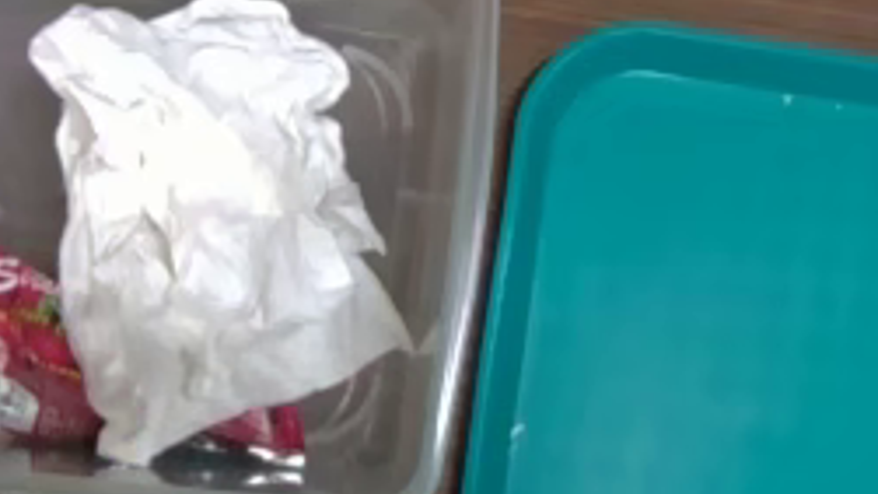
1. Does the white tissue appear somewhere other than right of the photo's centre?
yes
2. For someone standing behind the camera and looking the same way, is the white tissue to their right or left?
left
